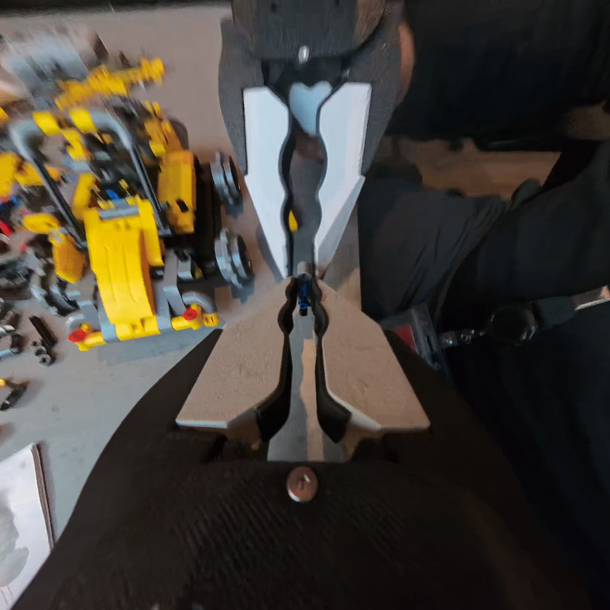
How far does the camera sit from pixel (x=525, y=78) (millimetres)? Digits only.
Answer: 222
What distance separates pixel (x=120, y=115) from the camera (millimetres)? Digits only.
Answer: 127
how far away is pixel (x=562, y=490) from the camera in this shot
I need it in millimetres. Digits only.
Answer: 153
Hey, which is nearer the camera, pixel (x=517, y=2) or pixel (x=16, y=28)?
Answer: pixel (x=517, y=2)
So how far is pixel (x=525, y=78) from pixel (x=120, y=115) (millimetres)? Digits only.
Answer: 315
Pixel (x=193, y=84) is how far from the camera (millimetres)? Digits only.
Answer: 307
